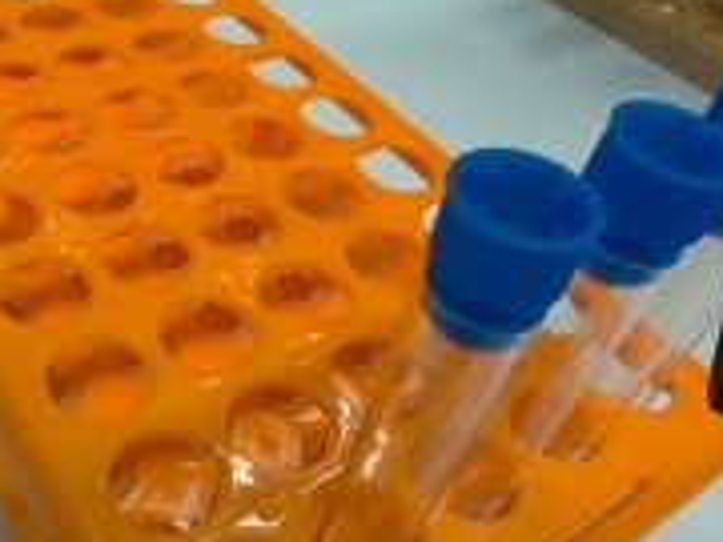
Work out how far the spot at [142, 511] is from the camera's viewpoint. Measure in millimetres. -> ~136 millimetres
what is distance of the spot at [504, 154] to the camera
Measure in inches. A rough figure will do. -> ~4 inches
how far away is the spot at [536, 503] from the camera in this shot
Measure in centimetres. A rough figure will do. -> ~15 centimetres
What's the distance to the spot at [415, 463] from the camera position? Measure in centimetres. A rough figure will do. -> ~13 centimetres
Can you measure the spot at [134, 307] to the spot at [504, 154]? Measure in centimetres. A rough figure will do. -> ~9 centimetres
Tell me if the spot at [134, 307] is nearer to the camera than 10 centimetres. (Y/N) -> N
